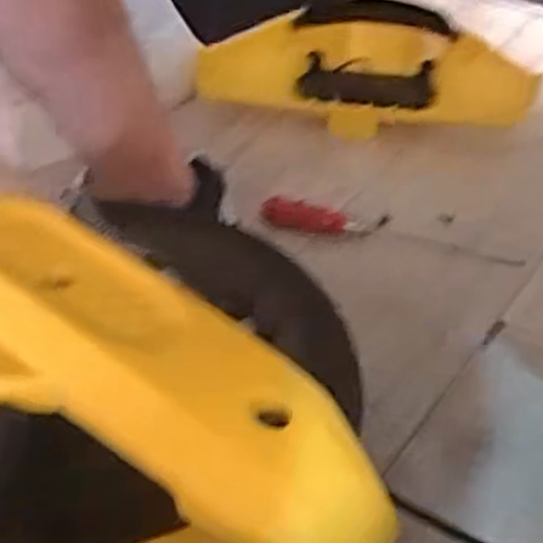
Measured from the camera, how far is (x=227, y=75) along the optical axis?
0.999m

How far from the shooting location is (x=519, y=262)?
778mm

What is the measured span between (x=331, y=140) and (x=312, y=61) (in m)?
0.153

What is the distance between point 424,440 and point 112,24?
0.387 m

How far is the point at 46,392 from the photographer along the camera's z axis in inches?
14.73

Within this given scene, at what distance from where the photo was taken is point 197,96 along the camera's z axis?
1000mm

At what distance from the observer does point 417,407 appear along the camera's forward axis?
0.665 meters

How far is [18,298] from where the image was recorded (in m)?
0.403

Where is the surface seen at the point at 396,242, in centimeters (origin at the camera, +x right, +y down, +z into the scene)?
(12.0, -2.5, 79.6)

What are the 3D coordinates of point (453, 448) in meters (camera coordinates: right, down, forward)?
(0.145, 0.142, 0.635)

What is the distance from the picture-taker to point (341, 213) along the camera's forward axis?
84.1cm

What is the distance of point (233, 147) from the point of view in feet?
3.058

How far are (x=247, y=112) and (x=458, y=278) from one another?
1.196 ft

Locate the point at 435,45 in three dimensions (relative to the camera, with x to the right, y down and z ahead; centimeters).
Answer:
(18.1, -24.6, 95.7)

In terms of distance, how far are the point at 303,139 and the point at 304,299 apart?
0.367 metres

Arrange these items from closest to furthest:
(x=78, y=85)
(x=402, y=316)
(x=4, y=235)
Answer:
1. (x=4, y=235)
2. (x=78, y=85)
3. (x=402, y=316)

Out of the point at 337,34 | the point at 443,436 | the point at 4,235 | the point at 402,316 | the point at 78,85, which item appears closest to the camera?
the point at 4,235

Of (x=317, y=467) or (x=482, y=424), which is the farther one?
(x=482, y=424)

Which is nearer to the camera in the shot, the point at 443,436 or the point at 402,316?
the point at 443,436

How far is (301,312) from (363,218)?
0.948 feet

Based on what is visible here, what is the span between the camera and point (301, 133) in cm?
90.8

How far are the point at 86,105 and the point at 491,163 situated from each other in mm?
466
